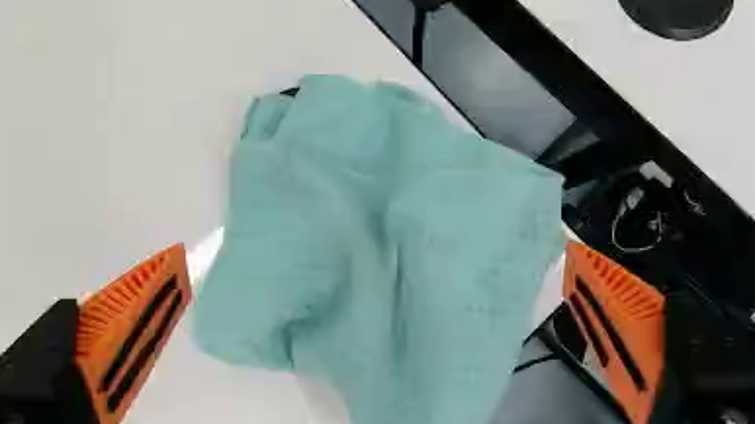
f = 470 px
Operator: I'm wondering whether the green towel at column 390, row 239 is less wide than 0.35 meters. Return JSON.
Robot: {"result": true}
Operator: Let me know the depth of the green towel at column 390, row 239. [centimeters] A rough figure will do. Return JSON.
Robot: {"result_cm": 28}
